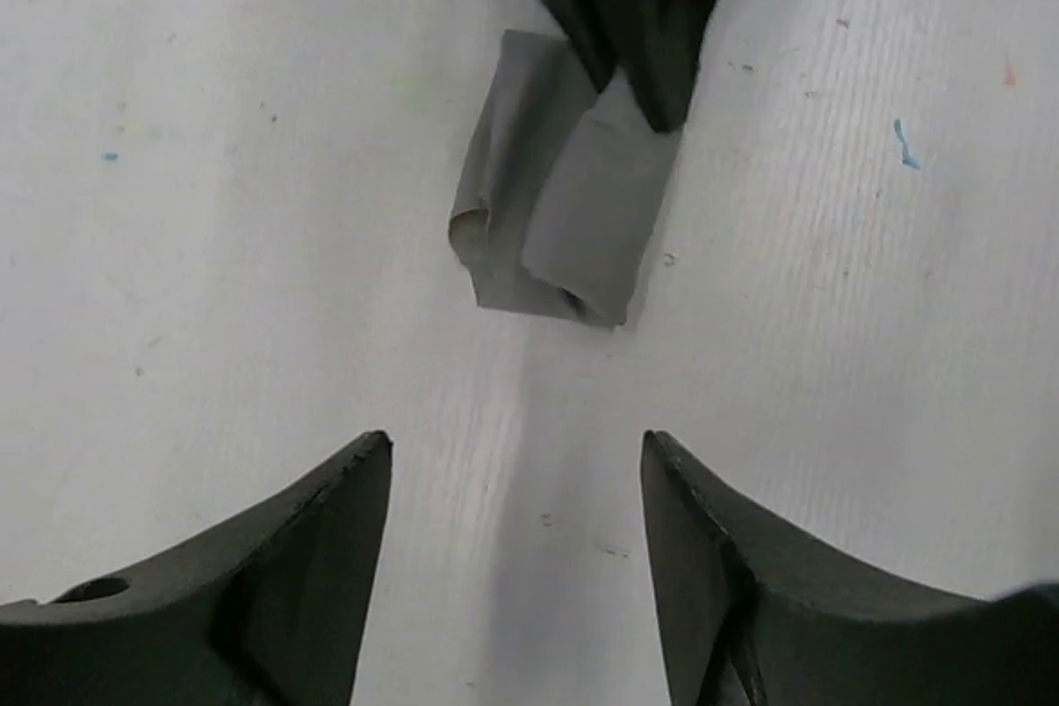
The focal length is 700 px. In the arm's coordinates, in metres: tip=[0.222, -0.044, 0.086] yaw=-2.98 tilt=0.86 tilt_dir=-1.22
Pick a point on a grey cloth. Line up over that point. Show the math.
Grey cloth: at (566, 168)
Going straight down, the gripper lands at: (583, 403)
Offset right in the image ≈ -0.003 m
Offset up in the image ≈ 0.073 m
Image right, in the arm's axes = (cos(yaw), sin(yaw)) = (cos(-2.98), sin(-2.98)) = (-0.987, -0.161)
Image up, in the arm's axes = (-sin(yaw), cos(yaw)) = (0.161, -0.987)
Move = offset right × image right + offset up × image up = -0.003 × (-0.987, -0.161) + 0.073 × (0.161, -0.987) = (0.015, -0.072) m
New position = tip + move = (0.222, -0.044) + (0.015, -0.072) = (0.237, -0.116) m
Length of the move = √(0.015² + (-0.072)²) = 0.074 m
Already lined up (within 0.02 m)? 0.074 ≥ 0.02, so no
